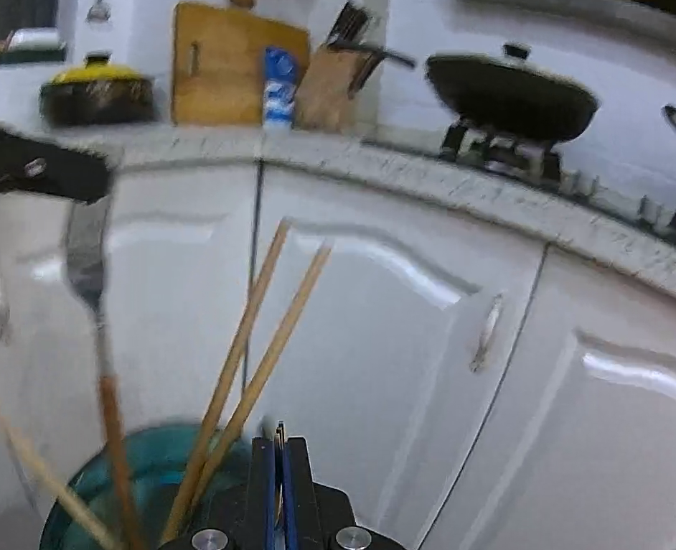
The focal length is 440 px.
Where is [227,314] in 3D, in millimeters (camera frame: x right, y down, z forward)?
(-192, 67, 754)

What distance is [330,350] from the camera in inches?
27.53

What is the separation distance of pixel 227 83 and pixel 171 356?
60.3 cm

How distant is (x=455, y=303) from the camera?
0.556 m

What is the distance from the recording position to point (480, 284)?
1.743ft

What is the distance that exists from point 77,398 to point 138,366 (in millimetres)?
111

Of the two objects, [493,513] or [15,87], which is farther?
[15,87]

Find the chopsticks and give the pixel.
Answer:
(241, 339)

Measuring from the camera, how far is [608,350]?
44.7 cm

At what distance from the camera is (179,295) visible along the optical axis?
0.650 meters

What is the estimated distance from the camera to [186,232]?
2.042 feet

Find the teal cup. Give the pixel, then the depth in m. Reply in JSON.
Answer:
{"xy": [90, 491], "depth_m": 0.169}

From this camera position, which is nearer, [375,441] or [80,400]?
[80,400]

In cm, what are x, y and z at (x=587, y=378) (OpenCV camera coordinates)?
(30.6, 11.0, 46.4)

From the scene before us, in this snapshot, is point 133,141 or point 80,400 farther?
point 80,400

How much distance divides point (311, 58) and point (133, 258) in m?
0.683

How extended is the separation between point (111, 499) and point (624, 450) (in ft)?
1.817

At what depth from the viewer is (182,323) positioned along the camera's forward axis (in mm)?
670

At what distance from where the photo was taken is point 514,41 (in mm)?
919
